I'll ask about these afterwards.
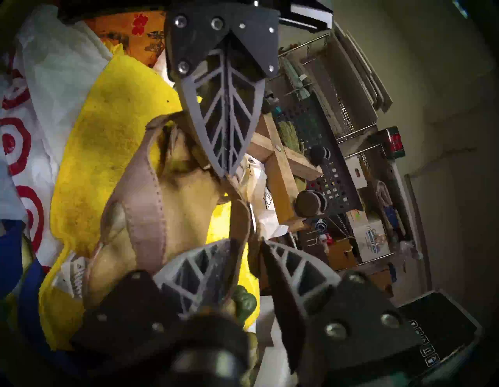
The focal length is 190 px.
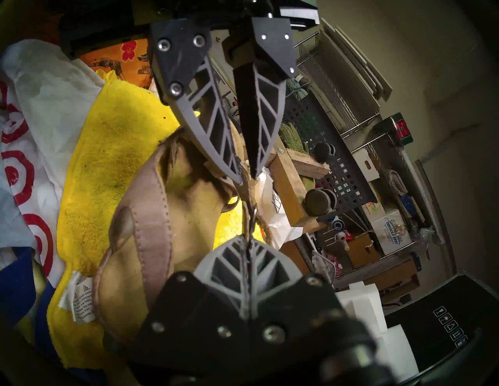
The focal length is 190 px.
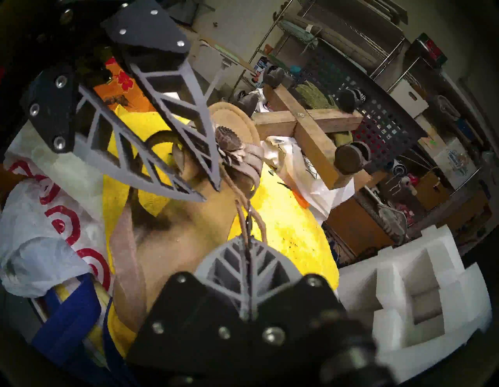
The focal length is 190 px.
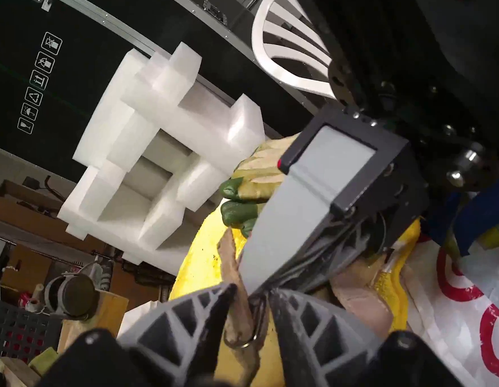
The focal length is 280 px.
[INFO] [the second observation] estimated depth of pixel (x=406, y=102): 1.90 metres.
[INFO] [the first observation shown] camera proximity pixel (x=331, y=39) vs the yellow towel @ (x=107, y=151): The yellow towel @ (x=107, y=151).
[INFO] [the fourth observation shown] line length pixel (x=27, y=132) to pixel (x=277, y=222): 1.46 metres.
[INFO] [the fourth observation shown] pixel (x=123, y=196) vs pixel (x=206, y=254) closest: Pixel (x=206, y=254).
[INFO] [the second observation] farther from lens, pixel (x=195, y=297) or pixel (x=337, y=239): Pixel (x=337, y=239).
